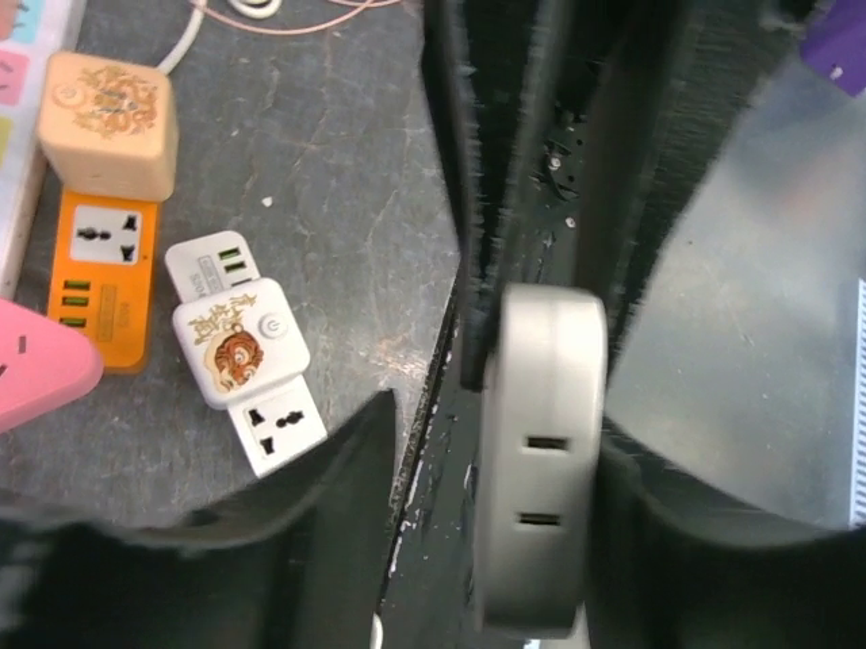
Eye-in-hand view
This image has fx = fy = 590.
Prompt: If this photo were flipped upside down, would the pink triangular power strip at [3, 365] appear above the tan cube adapter?
Response: Yes

Prompt: Measuring the tan cube adapter's sideways offset from the gripper along the camera's right-to-left axis, is it negative or positive?
Response: Positive

